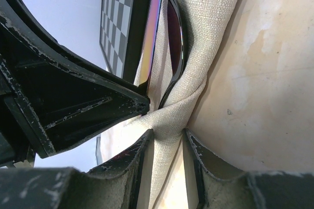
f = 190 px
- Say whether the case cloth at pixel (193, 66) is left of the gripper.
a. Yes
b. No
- b
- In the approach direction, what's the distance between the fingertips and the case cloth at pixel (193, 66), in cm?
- 1.5 centimetres
